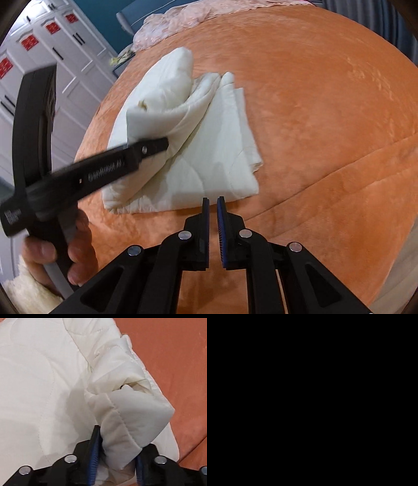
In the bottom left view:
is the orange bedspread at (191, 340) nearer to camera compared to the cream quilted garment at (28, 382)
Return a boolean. false
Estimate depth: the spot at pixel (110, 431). I'd estimate 9.6 cm.
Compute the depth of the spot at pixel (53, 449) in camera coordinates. Estimated at 12.4 cm.
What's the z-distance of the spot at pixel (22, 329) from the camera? I'd say 15.7 cm.
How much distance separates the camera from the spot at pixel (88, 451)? Depth: 8.5 cm.
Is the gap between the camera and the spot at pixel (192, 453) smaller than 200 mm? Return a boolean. false
